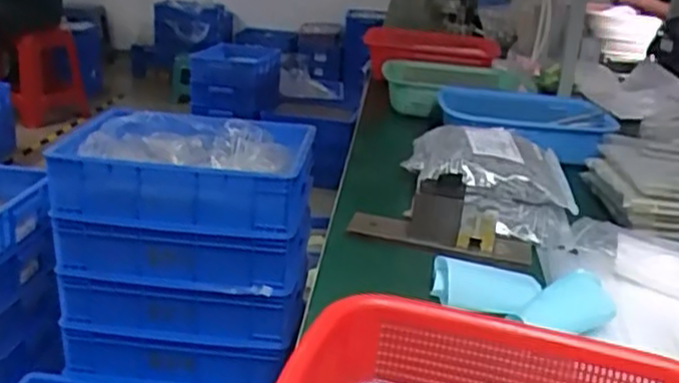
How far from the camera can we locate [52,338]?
161.2 cm

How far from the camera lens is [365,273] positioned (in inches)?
32.84

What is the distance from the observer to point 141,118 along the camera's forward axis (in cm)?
129.2

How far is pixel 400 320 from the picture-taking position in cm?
54.9

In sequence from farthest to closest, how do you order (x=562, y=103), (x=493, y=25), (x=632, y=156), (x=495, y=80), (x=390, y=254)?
(x=493, y=25)
(x=495, y=80)
(x=562, y=103)
(x=632, y=156)
(x=390, y=254)

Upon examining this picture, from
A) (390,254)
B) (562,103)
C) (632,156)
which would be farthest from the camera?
(562,103)

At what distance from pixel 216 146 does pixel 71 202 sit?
26.8cm

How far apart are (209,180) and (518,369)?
2.230 ft

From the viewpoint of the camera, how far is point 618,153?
1.03m

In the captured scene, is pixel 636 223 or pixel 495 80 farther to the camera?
pixel 495 80

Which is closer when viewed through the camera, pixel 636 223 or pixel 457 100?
pixel 636 223

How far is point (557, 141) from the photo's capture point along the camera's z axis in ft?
3.77

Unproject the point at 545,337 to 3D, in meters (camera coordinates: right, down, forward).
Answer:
(0.156, 0.110, 0.532)

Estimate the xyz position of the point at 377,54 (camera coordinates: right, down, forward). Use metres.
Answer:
(0.084, -0.305, 1.570)

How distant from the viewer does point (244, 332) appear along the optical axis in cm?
117.9

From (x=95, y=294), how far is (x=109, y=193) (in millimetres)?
197

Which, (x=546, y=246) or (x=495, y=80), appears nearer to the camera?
(x=546, y=246)

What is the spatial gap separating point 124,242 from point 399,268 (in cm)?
53.5

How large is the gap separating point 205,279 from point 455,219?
51.0 centimetres

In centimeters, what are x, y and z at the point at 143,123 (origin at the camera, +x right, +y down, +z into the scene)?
(-36.0, -12.4, 129.1)

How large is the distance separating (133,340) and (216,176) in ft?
1.10

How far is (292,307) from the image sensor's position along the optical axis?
48.11 inches

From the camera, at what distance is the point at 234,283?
1158 mm
